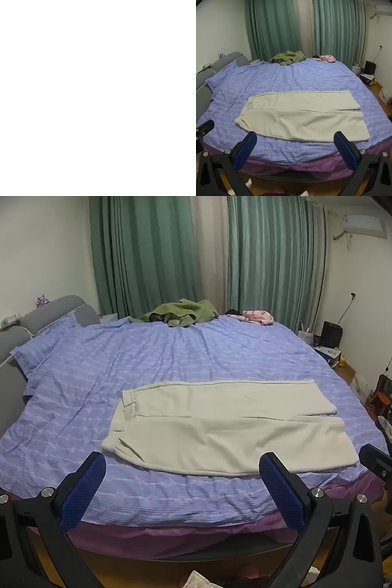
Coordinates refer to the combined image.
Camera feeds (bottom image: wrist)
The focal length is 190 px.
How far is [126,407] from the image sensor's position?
0.666m

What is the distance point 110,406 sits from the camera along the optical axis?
0.696 metres

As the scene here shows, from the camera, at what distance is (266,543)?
0.425 metres

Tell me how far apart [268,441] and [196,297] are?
2220 millimetres

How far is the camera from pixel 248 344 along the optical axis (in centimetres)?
112.2

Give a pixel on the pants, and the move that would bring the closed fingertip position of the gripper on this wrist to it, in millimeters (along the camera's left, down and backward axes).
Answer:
(224,428), offset (-103, 78, -472)

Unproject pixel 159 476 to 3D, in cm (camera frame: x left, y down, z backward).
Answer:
(10.0, 23.8, -47.9)

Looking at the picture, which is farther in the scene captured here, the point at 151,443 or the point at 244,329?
the point at 244,329

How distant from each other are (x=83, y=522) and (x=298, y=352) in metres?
1.451

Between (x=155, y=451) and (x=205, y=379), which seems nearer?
(x=155, y=451)

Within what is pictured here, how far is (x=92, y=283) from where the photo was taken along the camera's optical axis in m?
1.956

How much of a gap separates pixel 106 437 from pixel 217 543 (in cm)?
49.5

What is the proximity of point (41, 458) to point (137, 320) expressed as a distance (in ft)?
4.925

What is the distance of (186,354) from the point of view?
982 millimetres

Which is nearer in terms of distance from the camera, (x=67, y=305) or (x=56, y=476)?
(x=56, y=476)

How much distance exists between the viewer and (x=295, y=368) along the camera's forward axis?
0.945 metres

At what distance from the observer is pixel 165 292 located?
2.200 meters

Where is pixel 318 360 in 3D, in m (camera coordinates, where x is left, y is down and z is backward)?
(-0.870, -0.230, -1.089)
